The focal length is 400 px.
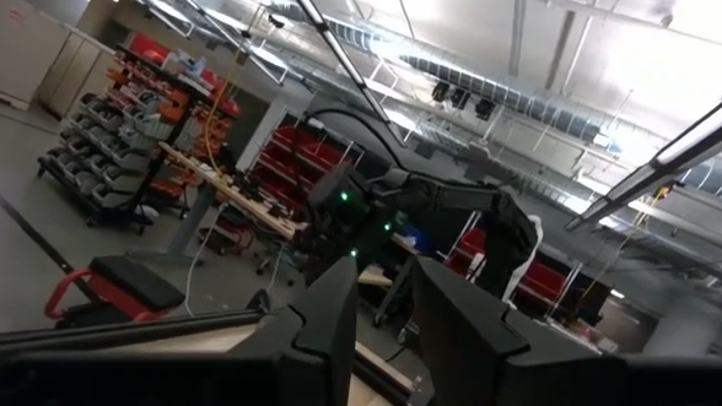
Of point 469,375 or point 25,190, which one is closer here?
point 469,375

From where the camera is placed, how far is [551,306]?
11.355 ft

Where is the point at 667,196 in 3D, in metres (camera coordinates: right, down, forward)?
(2.843, -0.056, 3.695)

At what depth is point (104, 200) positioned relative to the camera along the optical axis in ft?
9.47

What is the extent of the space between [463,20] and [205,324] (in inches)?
133.32

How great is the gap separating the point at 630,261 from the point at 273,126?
14.468ft

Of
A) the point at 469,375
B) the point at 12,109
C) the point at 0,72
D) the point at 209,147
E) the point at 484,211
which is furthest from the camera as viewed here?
the point at 12,109

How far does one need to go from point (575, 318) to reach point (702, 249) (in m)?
1.72

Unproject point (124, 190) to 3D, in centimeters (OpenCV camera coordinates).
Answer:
(-181.9, -9.4, 302.2)

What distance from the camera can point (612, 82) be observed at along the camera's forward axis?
301.5 cm

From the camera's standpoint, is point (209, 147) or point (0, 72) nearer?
point (209, 147)

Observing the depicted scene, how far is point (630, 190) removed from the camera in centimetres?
303.4

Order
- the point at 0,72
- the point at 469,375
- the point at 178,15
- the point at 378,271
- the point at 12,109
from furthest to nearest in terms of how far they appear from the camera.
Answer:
the point at 178,15, the point at 12,109, the point at 0,72, the point at 378,271, the point at 469,375

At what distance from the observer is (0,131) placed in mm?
3467

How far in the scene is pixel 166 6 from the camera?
4894mm

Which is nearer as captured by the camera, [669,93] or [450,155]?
[669,93]

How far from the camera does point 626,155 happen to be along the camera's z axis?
134.53 inches

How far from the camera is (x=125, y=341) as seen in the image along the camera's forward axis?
0.48 metres

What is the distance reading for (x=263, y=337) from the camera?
63 millimetres

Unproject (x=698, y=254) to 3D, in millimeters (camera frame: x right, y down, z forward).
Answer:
(3324, 510, 3917)

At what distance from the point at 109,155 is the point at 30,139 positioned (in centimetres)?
149.1

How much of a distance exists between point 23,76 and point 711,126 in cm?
548.8

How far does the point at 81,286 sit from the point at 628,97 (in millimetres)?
3752
